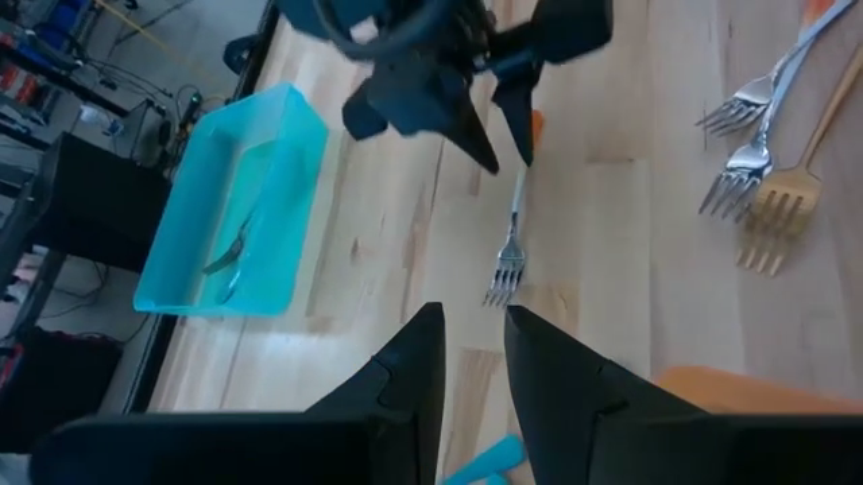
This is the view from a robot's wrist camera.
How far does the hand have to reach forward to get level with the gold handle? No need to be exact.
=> 18 cm.
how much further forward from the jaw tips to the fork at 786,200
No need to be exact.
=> 13 cm.
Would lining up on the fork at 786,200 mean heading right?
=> Yep.
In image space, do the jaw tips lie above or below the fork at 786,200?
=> Below.
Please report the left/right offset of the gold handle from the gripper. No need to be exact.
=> Right: 23 cm.
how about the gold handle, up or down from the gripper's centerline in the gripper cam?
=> Up.
